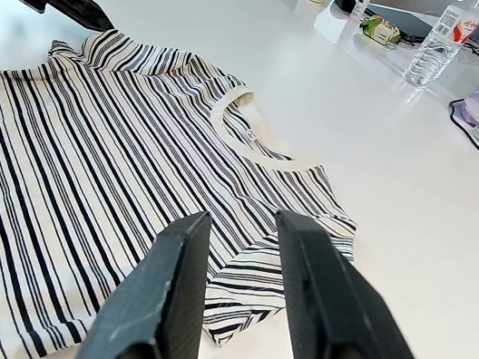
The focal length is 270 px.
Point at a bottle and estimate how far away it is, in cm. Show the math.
Location: (434, 44)
Edges: (439, 18), (466, 37)
Size in the image = √((466 − 439)² + (37 − 18)²) = 33 px
Physical size ≈ 6.3 cm
Distance = focal length × physical size / size in the image = 270 × 6.3 / 33 = 51.5 cm
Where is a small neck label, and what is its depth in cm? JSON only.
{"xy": [250, 132], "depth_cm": 33.4}
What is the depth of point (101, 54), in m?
0.337
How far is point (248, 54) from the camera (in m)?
0.467
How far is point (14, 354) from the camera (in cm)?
15.2
